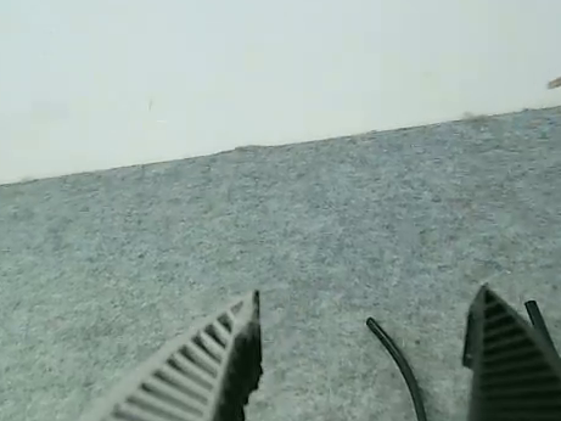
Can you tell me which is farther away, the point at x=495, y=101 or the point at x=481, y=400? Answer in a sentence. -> Of the point at x=495, y=101 and the point at x=481, y=400, the one with the larger depth is the point at x=495, y=101.
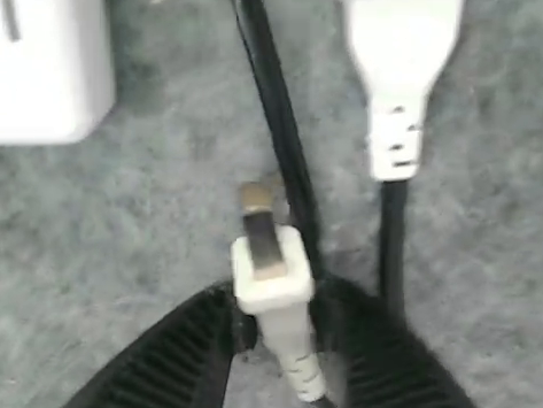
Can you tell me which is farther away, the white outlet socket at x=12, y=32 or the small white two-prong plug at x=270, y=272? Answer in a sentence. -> Of the white outlet socket at x=12, y=32 and the small white two-prong plug at x=270, y=272, the one with the larger depth is the small white two-prong plug.
